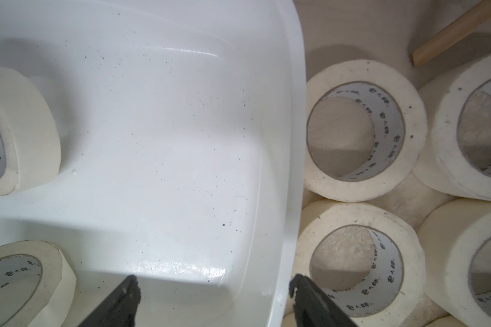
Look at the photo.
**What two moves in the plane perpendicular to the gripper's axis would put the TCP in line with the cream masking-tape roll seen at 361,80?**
right 4.8 inches; up 3.2 inches

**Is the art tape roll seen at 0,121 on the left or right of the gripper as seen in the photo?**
left

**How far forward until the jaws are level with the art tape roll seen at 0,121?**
about 4.2 inches

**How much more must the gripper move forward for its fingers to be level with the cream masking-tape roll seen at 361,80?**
about 5.0 inches

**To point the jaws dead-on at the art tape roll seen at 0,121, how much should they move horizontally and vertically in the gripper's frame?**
left 7.3 inches; up 2.0 inches

